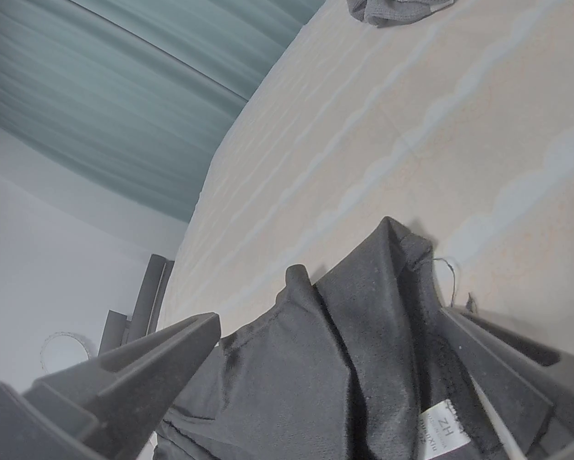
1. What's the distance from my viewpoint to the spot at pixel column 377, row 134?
About 162 millimeters
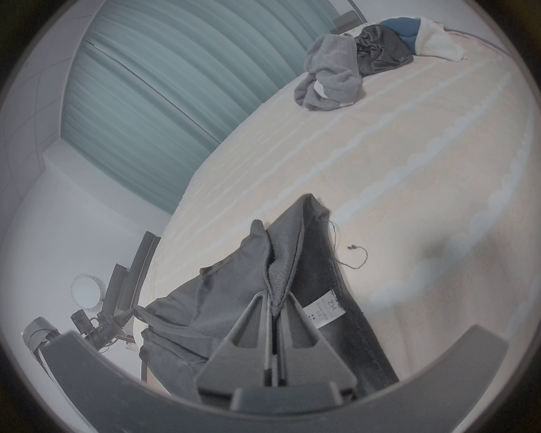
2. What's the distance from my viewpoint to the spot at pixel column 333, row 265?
About 106 millimeters
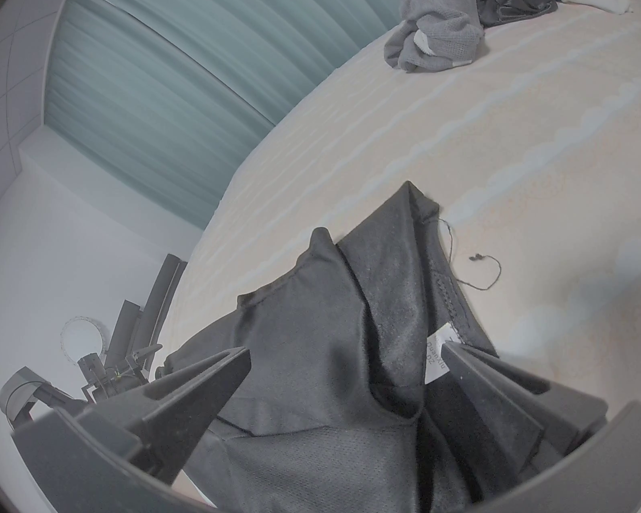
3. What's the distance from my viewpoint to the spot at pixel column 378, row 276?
About 126 millimeters
